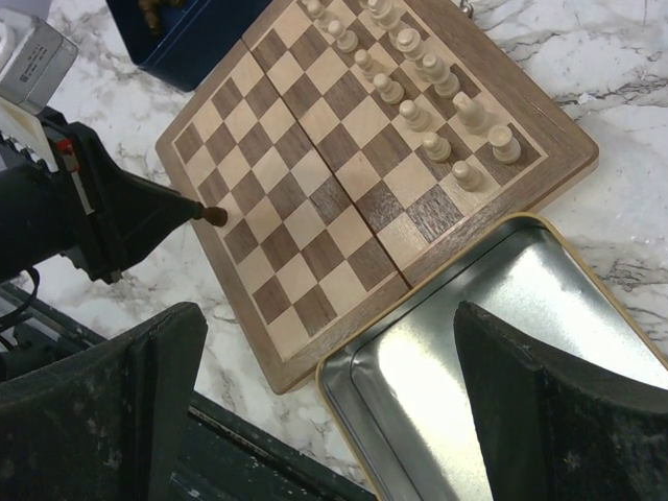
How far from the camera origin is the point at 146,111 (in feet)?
1.711

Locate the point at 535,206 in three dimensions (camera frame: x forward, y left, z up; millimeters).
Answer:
(282, -127, 28)

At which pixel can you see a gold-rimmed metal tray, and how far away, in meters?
(524, 312), 0.293 meters

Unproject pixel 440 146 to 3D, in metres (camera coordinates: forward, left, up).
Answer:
(0.299, -0.071, 0.069)

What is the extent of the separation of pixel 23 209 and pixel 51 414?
22.5cm

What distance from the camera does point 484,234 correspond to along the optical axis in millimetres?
259

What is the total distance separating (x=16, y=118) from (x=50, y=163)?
0.086 ft

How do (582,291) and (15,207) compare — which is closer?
(15,207)

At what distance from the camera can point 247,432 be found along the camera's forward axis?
40.8 centimetres

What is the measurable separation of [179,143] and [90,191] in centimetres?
19.0

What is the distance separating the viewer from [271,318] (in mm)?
371

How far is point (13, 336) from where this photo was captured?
0.600m

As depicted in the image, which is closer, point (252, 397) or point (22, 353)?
point (252, 397)

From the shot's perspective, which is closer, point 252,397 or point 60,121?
point 60,121

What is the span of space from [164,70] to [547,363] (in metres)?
0.461

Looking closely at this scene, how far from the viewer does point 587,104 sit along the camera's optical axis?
11.43 inches

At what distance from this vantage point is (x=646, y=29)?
0.278m

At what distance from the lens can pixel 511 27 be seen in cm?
32.0
